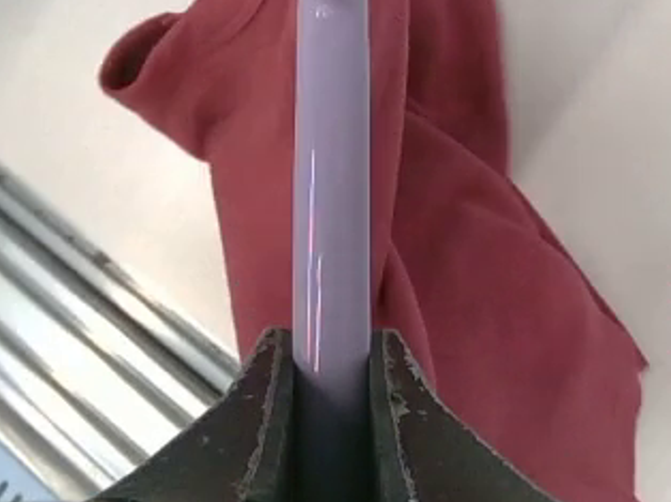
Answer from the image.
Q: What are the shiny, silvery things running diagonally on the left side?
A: Metal bars or rails
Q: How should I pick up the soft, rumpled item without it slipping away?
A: Pinch a raised fold
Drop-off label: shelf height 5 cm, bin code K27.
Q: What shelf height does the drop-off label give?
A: The label gives a shelf height of 5 cm.
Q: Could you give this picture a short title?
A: Gripper Above Red Cloth
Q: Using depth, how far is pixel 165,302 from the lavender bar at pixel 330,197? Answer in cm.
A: 32.8 centimeters
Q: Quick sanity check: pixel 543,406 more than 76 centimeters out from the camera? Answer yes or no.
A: no
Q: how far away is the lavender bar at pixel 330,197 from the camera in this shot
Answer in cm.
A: 12.6 centimeters
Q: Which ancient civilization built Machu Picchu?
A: The Inca
